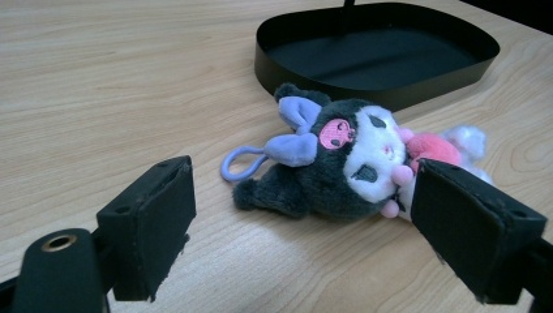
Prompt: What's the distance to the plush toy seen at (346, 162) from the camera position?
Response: 14.1 cm.

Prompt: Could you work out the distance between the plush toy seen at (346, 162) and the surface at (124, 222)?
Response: 10.5 cm.

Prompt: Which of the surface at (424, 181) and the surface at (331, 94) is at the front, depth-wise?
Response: The surface at (424, 181).

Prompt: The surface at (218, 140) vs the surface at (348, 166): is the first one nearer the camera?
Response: No.

